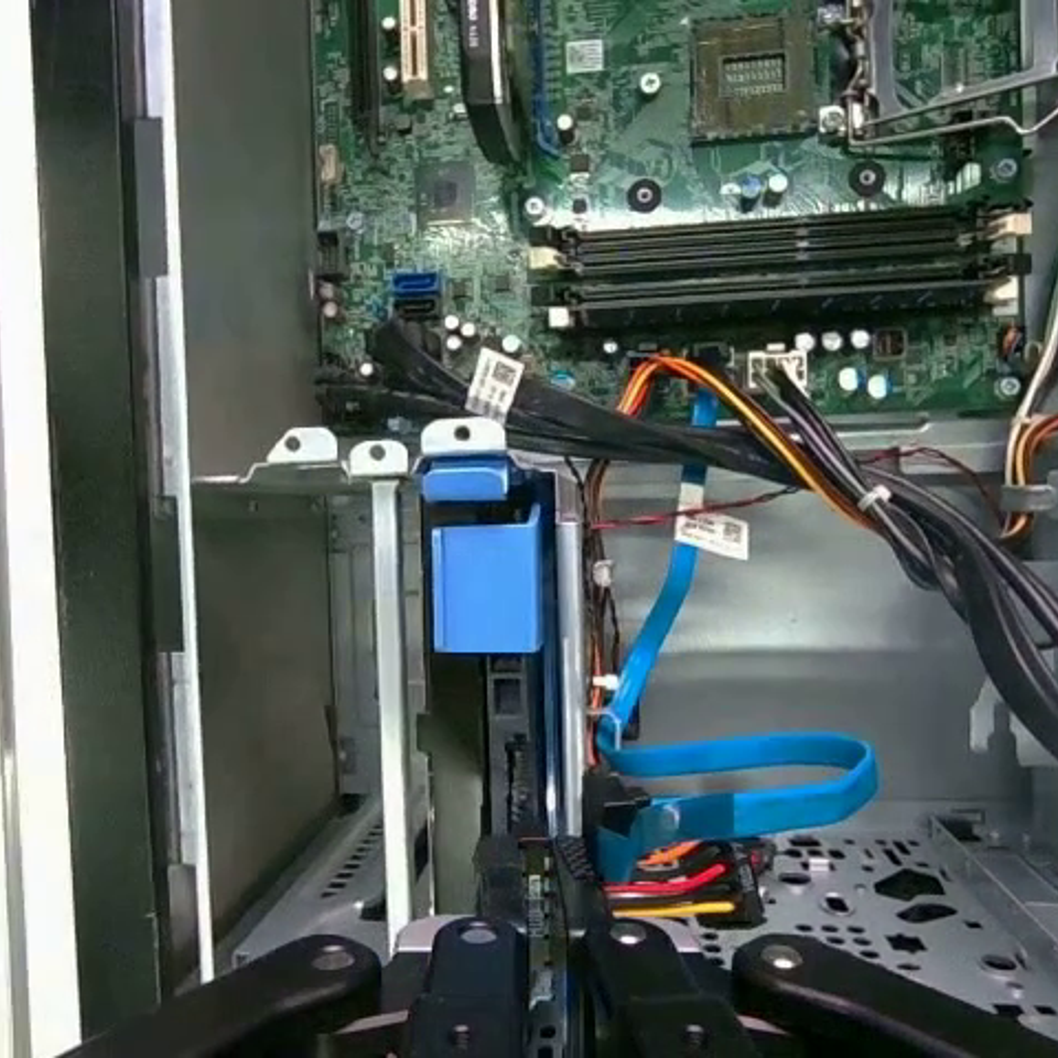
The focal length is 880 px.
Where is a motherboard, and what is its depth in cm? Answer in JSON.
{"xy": [583, 188], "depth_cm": 31.4}
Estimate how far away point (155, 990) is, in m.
0.178
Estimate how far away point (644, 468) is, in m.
0.278
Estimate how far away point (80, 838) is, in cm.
17.8
